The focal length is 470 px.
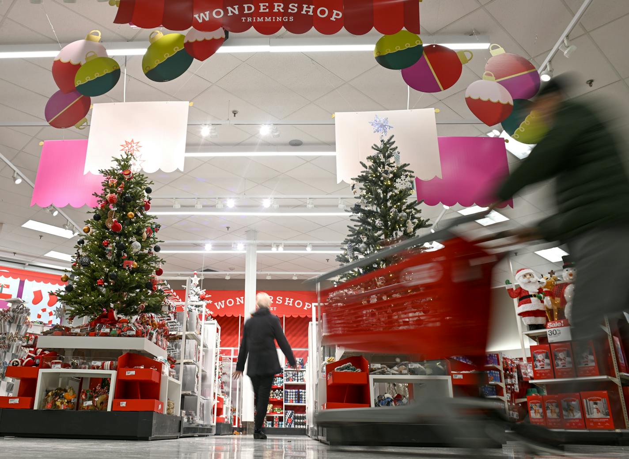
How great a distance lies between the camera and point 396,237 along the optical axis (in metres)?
5.57

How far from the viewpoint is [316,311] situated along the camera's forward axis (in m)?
10.5

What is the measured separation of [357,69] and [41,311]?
44.0ft

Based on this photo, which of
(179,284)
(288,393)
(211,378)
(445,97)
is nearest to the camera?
(445,97)

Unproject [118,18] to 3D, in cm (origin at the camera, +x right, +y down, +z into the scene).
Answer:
(-151, -163, 363)

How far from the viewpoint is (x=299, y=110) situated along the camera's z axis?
7684 mm

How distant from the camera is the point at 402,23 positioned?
12.4 ft

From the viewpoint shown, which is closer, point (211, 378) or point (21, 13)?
point (21, 13)

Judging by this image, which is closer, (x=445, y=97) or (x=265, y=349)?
(x=265, y=349)

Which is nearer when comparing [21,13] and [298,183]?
[21,13]

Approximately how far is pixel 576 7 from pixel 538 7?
16.2 inches

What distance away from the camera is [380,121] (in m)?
6.32

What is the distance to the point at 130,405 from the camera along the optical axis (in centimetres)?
444

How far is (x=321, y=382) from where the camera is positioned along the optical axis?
17.9ft

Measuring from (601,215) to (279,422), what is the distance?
1264 centimetres

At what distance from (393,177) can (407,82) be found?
1396 mm

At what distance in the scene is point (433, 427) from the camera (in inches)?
148

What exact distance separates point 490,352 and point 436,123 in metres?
3.95

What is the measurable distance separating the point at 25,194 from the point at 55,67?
7.13 metres

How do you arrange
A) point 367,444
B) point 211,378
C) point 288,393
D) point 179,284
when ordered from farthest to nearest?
1. point 179,284
2. point 288,393
3. point 211,378
4. point 367,444

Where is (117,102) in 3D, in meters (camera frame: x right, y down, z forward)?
(-2.74, -1.76, 6.57)

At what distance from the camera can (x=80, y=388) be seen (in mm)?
4777

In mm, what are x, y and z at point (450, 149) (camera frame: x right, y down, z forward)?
(1946, -1148, 6742)
